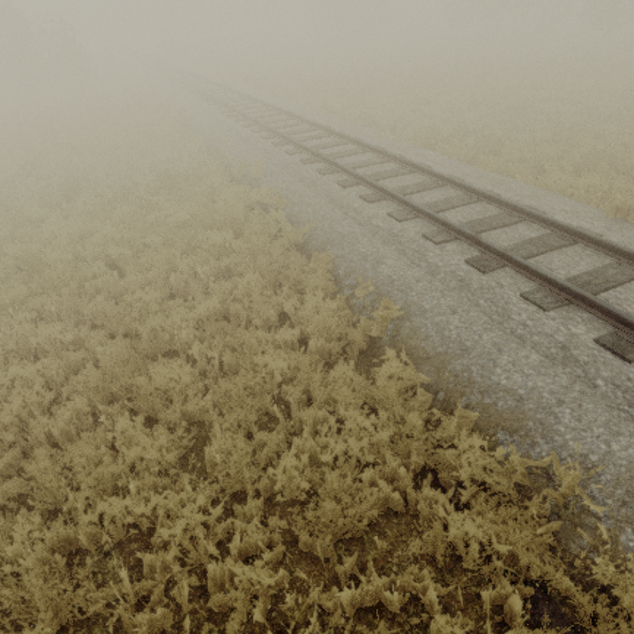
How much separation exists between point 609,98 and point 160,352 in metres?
19.5

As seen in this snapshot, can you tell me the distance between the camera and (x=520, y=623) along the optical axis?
12.3 ft

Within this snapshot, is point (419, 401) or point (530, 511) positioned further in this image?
point (419, 401)

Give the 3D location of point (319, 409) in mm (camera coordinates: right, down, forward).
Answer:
(37, 1153, 5958)

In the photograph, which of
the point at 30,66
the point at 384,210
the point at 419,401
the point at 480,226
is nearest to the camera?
the point at 419,401

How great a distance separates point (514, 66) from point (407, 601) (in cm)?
3052

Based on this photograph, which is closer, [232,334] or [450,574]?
[450,574]

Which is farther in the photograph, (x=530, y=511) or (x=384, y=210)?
(x=384, y=210)

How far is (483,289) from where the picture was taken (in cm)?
703

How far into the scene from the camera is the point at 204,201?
12.3 metres

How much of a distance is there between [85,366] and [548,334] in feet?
21.7

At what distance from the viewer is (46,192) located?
12.8m

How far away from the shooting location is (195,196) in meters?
12.4

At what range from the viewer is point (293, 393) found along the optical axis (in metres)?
6.16

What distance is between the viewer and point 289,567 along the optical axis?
4.50 metres

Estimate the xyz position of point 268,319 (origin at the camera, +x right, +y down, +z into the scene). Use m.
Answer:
(-0.80, 0.04, 7.74)

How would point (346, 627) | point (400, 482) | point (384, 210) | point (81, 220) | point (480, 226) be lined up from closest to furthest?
1. point (346, 627)
2. point (400, 482)
3. point (480, 226)
4. point (384, 210)
5. point (81, 220)

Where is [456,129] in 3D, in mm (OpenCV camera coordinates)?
(4573, -6182, 15228)

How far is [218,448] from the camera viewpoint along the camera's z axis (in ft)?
16.7

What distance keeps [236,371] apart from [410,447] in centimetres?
284

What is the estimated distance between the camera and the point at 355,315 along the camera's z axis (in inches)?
293

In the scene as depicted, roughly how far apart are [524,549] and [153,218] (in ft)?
33.3

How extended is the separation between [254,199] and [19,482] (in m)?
7.80
